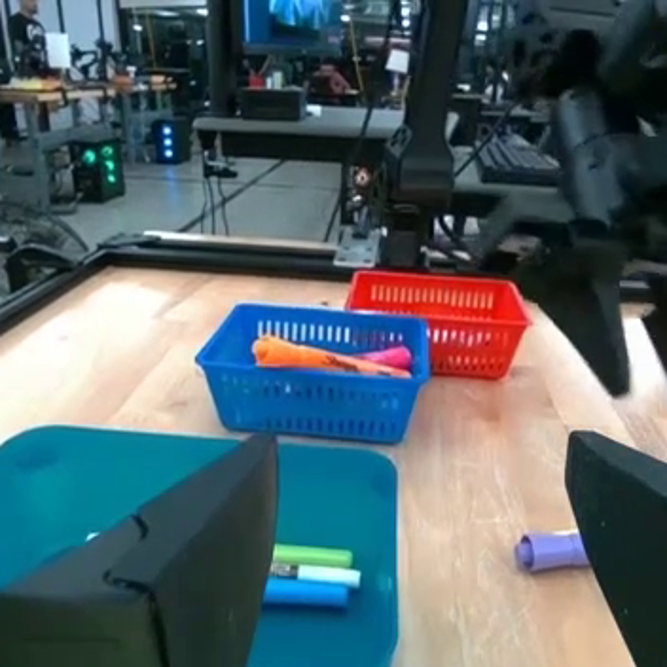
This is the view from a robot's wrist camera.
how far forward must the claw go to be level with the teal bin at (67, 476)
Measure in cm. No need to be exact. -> 17
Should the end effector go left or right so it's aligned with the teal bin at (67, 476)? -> left
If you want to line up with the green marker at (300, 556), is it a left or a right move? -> left
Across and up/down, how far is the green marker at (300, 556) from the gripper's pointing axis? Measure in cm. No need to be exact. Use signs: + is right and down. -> -4, 14
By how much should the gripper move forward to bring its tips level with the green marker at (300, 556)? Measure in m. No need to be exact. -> 0.14
